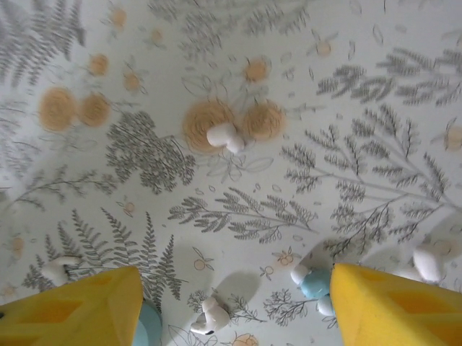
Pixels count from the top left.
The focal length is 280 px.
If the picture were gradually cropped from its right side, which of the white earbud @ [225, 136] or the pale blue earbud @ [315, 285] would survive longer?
the white earbud
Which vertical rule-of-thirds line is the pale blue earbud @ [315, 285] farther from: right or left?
left
